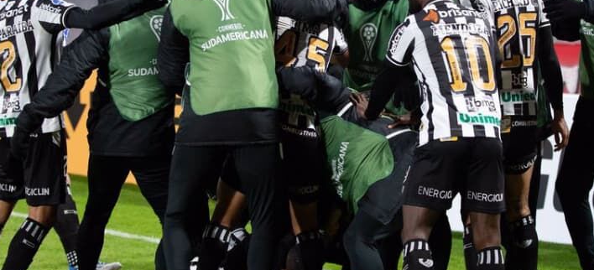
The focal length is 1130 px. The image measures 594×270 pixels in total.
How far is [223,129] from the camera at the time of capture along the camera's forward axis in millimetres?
5788

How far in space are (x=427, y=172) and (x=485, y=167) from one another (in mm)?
288

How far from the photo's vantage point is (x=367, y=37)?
6.78m

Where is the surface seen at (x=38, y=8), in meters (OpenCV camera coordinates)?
(-1.54, -0.75, 6.82)

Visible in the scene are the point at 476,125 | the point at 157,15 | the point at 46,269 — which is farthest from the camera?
the point at 46,269

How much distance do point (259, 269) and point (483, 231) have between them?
118 centimetres

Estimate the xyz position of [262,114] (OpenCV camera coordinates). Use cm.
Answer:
(-18, -11, 581)

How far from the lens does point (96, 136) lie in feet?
22.0

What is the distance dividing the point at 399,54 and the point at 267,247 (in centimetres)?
124

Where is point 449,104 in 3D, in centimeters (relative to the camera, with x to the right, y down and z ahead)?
(75, -15, 557)

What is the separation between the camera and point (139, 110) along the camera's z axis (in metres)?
6.59

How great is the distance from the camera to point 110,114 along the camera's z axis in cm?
665

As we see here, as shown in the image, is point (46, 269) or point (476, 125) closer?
point (476, 125)

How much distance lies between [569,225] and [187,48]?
8.81ft

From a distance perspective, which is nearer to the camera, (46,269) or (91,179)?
(91,179)

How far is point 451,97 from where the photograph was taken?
18.3ft

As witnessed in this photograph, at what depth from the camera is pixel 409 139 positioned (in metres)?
6.39

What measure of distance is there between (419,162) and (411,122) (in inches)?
20.2

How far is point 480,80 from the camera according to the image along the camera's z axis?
559cm

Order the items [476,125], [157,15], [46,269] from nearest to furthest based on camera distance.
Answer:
[476,125], [157,15], [46,269]

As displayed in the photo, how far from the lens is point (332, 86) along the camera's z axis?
6.06 m

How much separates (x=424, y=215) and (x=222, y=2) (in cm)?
149

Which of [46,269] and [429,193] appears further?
[46,269]
